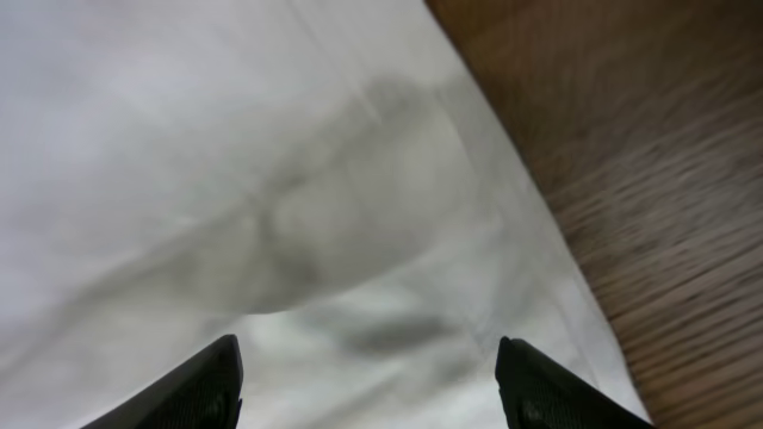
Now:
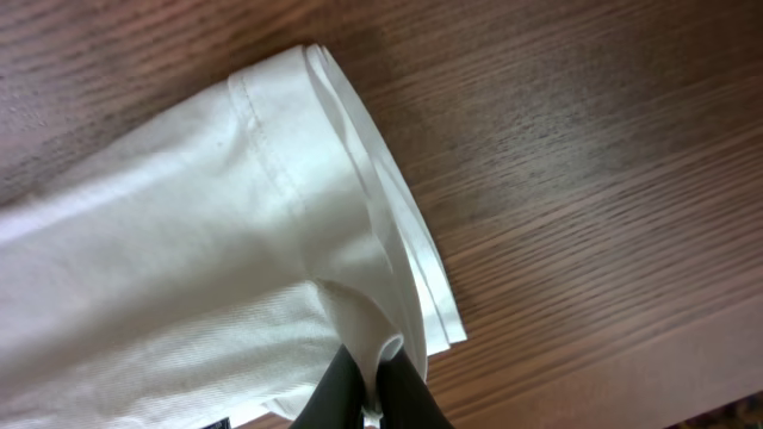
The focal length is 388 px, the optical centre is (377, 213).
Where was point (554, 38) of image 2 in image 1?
out of view
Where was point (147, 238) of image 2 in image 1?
[170, 313]
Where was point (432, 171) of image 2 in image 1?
[550, 180]
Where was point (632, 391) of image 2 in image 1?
out of view
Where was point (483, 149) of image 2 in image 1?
[629, 136]
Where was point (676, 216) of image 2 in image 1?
out of view
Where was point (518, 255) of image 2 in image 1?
[728, 313]
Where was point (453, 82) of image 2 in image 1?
[561, 38]
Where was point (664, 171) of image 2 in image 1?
out of view
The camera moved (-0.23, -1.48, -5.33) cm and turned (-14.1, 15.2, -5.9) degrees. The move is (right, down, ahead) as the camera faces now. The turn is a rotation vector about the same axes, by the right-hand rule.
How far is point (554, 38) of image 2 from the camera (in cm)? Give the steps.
In image 1: out of view, so can't triangulate
Depth by eye ≈ 14.5 cm
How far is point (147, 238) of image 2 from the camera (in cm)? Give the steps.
In image 1: (170, 313)
Lens distortion: small
With the camera's turn undone = (170, 313) rotated by (14.1, -15.2, 5.9) degrees = (15, 194)
Disparity in x = 15 - 147 = -132 px
Pixels from centre = 15 - 377 = -362 px
Depth = (focal length * move right - pixels from centre * move ahead) / disparity = (388 * (-0.23) - (-362) * (-5.33)) / (-132) = (-89.24 - 1929.46) / (-132) = -2018.7 / (-132) = 15.3 cm
